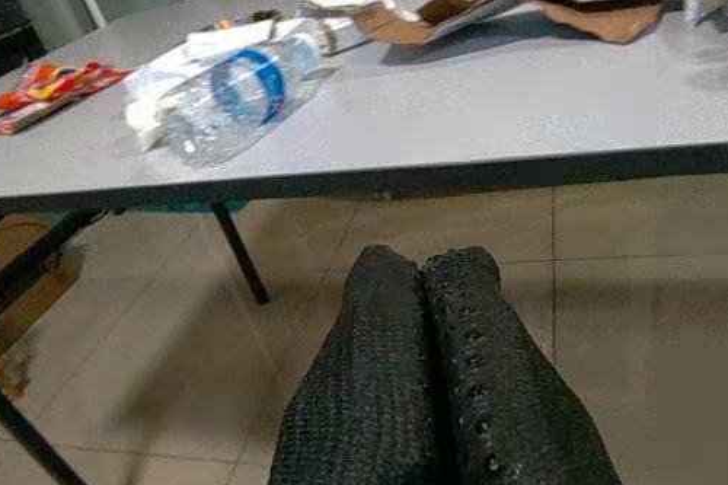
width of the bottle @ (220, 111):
5.9 cm
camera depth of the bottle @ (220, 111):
39.3 cm
